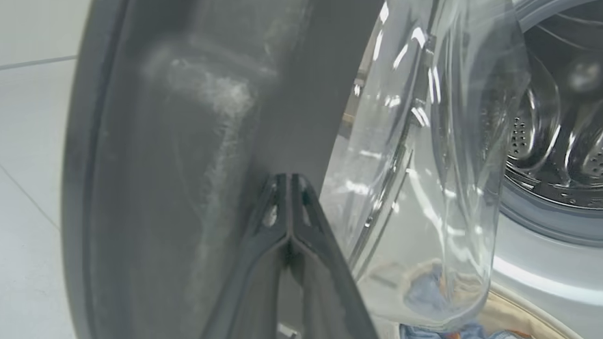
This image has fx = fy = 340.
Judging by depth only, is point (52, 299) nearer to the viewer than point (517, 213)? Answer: no
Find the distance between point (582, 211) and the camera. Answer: approximately 0.440 m
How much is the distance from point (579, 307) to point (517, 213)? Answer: approximately 0.145 m
